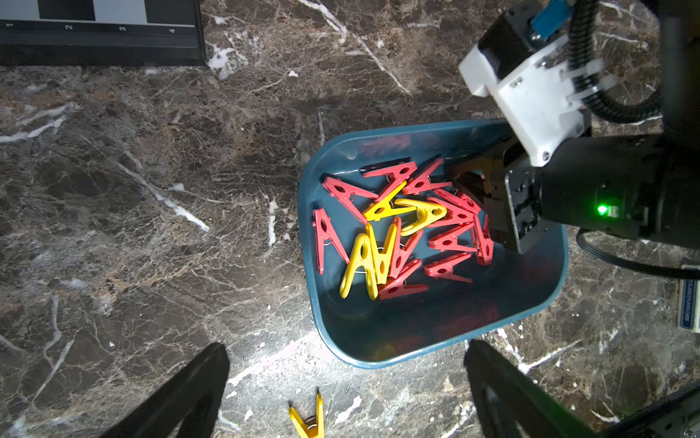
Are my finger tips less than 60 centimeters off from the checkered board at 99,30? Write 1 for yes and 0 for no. 1
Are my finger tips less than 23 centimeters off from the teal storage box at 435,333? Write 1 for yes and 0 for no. 1
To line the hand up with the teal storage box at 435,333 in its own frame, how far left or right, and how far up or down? 7.5 centimeters right; 8.6 centimeters down
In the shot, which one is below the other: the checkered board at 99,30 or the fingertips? the fingertips
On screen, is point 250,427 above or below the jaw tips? below
